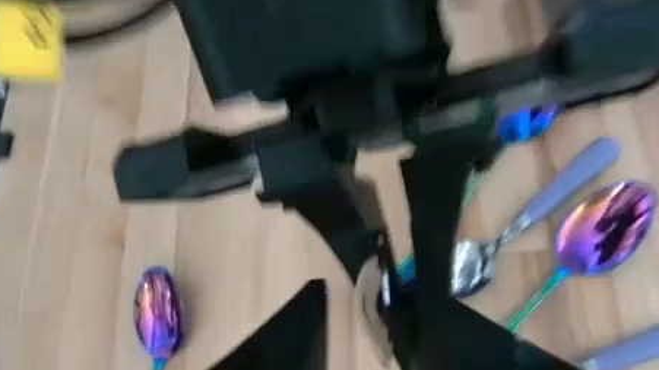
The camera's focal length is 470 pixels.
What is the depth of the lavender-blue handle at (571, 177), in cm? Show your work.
Actual size ≈ 8.6 cm
Endpoints: (523, 218), (616, 141)
Apparent size = √((616 - 523)² + (218 - 141)²) = 121 px
Depth = focal length · actual size / apparent size = 470 · 8.6 / 121 = 33.4 cm
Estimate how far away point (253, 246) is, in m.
0.361
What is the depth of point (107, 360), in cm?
35.6
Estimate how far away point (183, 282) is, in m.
0.364
